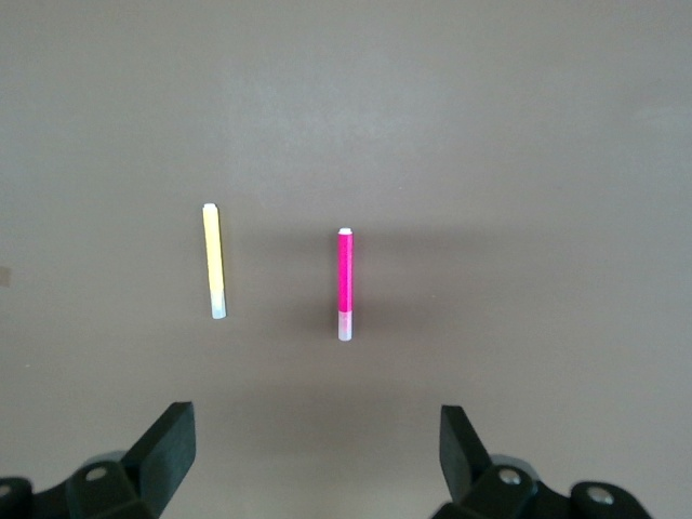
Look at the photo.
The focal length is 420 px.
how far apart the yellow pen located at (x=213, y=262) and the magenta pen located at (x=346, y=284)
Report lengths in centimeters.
15.4 cm
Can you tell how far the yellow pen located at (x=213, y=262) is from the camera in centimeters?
47.8 cm
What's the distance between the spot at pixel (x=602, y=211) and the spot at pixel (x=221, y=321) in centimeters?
46.2 cm
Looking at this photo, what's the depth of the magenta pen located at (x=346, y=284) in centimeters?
48.1 cm
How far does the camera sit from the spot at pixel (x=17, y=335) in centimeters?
49.8 cm
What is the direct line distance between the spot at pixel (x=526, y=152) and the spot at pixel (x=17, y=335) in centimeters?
63.1 cm
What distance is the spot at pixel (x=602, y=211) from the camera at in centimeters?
47.6 cm
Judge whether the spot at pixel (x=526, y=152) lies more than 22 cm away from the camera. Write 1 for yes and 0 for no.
1
